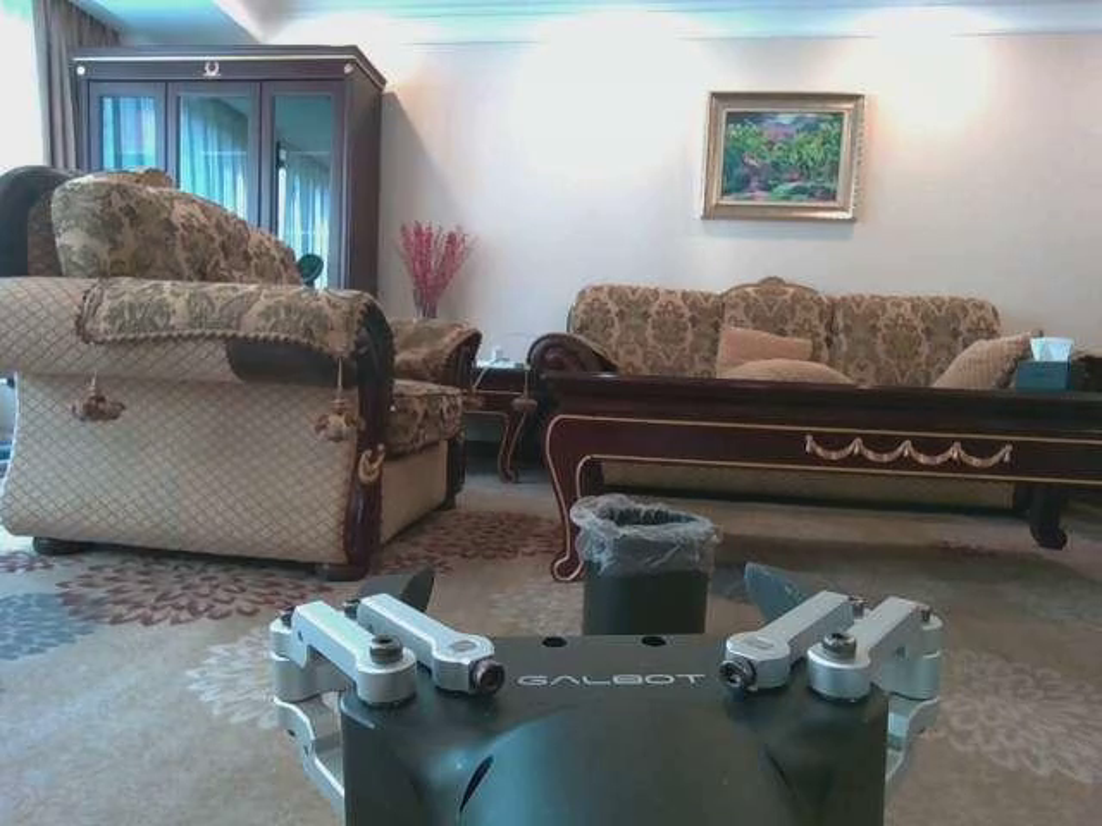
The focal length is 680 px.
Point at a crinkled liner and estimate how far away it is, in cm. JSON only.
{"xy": [629, 537], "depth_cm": 108.6}
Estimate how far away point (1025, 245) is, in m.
3.448
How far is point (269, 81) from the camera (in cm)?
343.3
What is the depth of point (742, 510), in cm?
264.2
